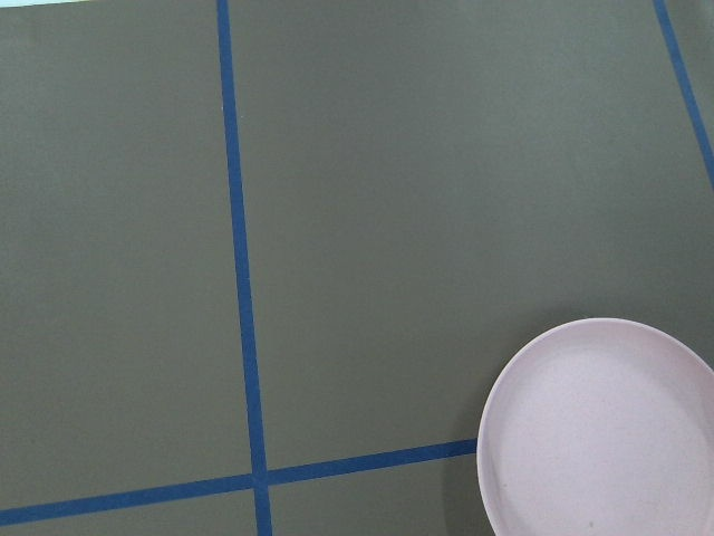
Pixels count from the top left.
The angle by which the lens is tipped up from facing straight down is 13°.
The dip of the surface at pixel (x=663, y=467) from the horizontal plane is 1°.
